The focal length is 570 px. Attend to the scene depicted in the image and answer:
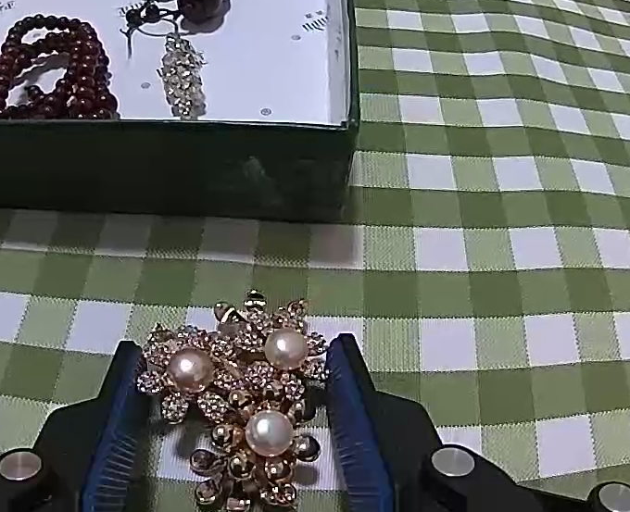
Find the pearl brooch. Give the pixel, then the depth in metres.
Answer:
[245,396], 0.114 metres

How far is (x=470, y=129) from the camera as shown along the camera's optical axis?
0.183 meters

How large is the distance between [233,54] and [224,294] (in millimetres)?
98

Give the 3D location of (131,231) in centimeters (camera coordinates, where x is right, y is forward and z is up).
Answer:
(-5.0, 15.0, 0.6)

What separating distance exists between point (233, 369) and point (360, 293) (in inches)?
1.66

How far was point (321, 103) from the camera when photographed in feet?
0.594

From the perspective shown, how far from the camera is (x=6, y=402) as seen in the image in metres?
0.119

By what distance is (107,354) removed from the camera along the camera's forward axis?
0.129 metres

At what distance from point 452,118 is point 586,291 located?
7.4cm

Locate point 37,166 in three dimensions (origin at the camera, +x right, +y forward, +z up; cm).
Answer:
(-7.2, 13.4, 2.3)

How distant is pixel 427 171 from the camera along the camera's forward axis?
6.69 inches

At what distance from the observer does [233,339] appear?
0.122m

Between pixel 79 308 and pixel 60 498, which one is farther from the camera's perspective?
pixel 79 308

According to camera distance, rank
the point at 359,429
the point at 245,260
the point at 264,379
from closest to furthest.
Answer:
the point at 359,429
the point at 264,379
the point at 245,260

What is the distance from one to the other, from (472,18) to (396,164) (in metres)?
0.100

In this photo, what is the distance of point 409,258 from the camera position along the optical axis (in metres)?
0.152

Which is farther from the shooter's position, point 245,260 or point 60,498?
point 245,260

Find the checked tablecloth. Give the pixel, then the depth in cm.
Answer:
[600, 336], 14.0 cm

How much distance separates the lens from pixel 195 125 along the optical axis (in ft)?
0.402
